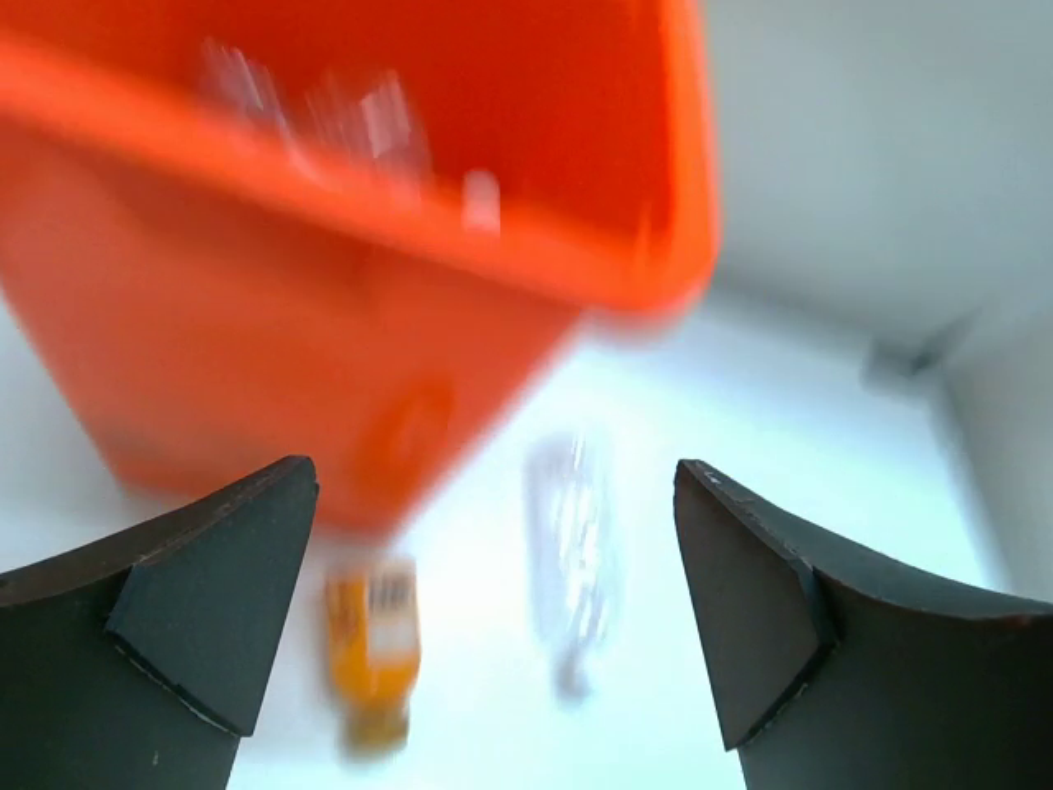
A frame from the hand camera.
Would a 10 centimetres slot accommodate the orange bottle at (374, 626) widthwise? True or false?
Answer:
true
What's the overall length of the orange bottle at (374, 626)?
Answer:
13.2 centimetres
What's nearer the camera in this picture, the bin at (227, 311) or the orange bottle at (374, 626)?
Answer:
the bin
